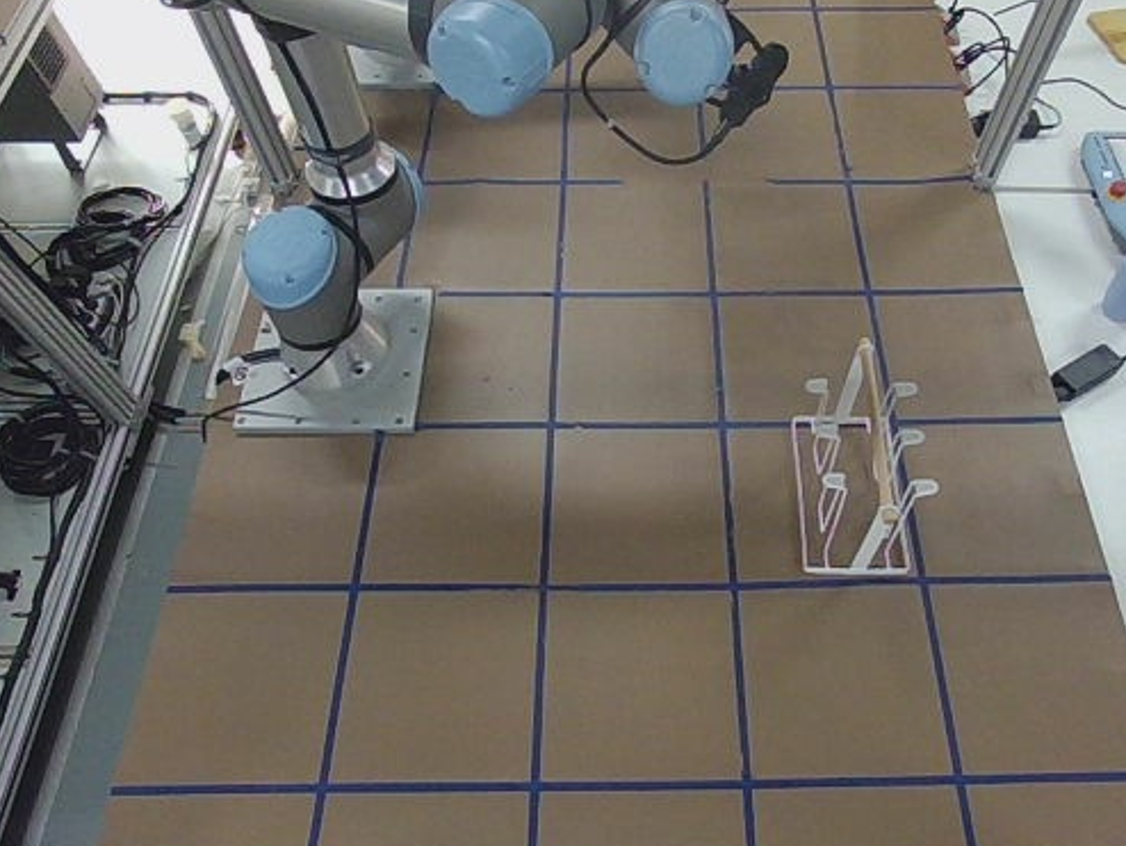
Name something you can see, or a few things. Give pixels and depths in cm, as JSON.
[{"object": "white wire cup rack", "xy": [855, 500], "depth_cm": 111.3}, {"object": "black power adapter", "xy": [1092, 365], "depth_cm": 128.9}]
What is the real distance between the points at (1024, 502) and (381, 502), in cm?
85.3
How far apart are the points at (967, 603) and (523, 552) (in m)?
0.562
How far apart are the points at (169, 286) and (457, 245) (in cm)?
123.1
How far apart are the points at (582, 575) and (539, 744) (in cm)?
21.2
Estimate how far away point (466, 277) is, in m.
1.312
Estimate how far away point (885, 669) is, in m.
1.006
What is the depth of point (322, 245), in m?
1.025
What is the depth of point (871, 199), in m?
1.394
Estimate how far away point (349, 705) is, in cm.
98.8
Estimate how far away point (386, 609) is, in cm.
105.1
